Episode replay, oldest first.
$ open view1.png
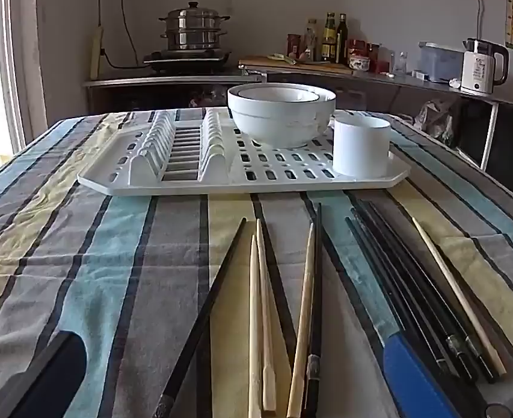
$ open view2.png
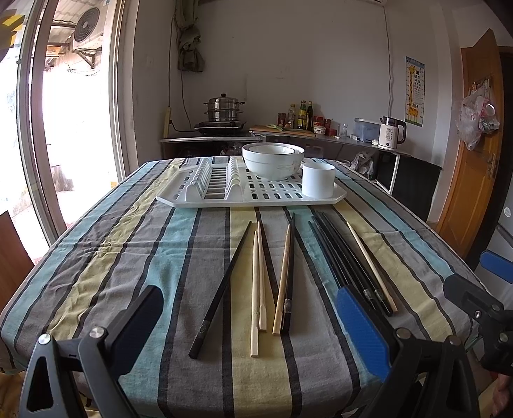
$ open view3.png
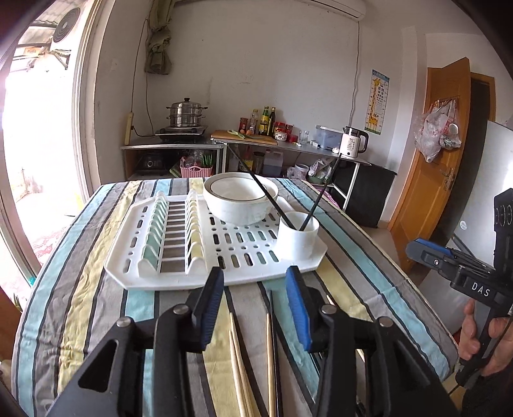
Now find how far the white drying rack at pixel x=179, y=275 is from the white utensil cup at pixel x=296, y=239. 18.7cm
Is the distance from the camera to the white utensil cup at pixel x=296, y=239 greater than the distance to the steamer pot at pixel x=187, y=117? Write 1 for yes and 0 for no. 0
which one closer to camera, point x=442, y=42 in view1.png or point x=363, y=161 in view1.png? point x=363, y=161 in view1.png
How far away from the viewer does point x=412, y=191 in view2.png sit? 162.8cm
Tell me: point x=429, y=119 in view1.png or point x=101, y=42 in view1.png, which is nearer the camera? point x=101, y=42 in view1.png
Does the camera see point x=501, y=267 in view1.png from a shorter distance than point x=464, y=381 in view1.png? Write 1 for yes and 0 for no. 0
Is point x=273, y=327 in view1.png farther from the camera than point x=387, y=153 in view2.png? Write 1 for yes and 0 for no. 0
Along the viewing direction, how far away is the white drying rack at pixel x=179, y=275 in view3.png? 26.9cm
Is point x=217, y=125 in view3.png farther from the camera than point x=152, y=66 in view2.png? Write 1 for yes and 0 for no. 1
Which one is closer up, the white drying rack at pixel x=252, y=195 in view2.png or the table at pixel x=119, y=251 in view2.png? the table
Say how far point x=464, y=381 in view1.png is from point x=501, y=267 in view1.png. 15.5cm
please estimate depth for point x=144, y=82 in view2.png 107.8cm
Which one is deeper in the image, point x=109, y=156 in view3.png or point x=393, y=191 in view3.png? point x=393, y=191 in view3.png
